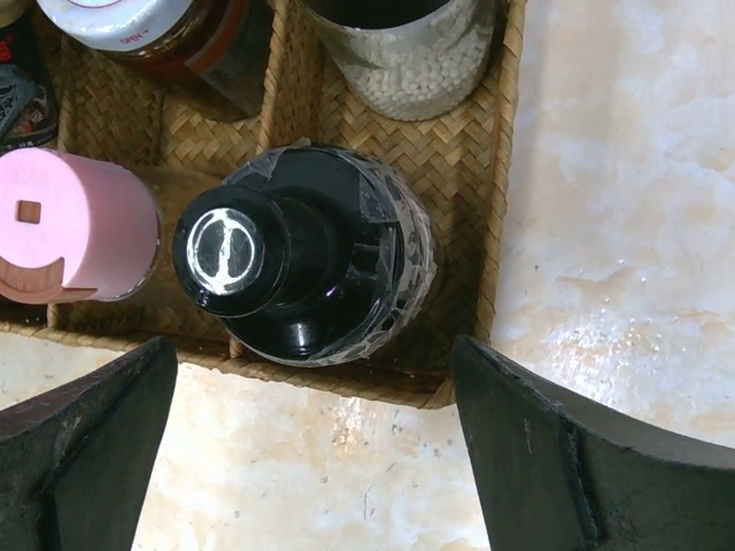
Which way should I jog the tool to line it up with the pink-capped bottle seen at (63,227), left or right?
left

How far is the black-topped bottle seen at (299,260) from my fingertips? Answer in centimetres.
about 5.9 cm

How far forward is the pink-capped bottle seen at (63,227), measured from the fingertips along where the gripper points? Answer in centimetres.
about 2.3 cm

